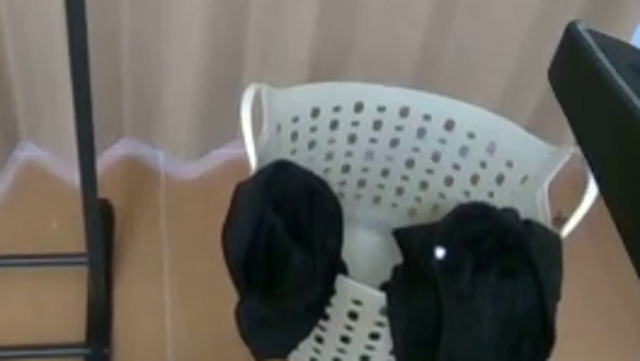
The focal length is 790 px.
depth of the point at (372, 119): 4.0ft
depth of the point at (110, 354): 3.8ft
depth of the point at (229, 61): 4.2ft
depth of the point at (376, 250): 4.5ft
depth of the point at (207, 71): 4.2ft
